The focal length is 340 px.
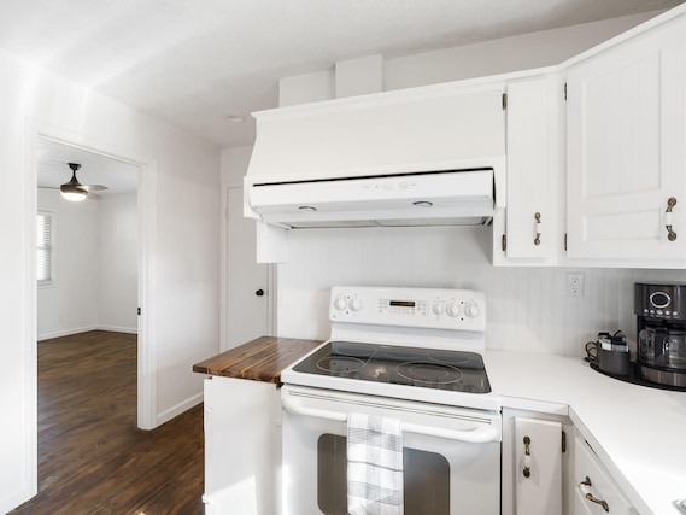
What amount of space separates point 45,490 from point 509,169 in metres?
2.98

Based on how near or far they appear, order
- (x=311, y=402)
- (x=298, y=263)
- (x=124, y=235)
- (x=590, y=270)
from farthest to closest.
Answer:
(x=124, y=235) → (x=298, y=263) → (x=590, y=270) → (x=311, y=402)

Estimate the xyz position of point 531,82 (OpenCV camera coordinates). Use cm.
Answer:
(76, -71, 143)

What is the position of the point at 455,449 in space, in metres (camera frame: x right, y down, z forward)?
(0.37, 0.64, 1.16)

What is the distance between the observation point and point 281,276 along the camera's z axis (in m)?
2.07

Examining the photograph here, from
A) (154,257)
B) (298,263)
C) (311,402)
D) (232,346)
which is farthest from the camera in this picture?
(232,346)

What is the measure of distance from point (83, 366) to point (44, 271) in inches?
89.8

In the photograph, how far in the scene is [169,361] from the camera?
2.77 meters

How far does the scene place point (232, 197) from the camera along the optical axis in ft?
11.3

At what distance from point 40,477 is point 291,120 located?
2590 millimetres

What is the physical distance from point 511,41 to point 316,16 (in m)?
0.98

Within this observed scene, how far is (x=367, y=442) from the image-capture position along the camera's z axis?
1.19 m

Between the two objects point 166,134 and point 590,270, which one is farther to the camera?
point 166,134

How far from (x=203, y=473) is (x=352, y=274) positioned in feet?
5.27

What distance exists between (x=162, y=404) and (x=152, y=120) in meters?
2.28

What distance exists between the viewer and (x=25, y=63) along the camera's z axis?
1.80 metres

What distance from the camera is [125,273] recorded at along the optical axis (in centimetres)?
587

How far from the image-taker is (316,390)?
4.40ft

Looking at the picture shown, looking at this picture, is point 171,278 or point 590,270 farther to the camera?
point 171,278

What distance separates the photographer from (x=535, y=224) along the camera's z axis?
1.42 metres

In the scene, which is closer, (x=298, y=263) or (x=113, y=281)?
(x=298, y=263)

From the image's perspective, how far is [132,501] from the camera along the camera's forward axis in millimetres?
1846

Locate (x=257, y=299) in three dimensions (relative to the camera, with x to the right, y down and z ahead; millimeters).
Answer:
(-855, 419, 3353)
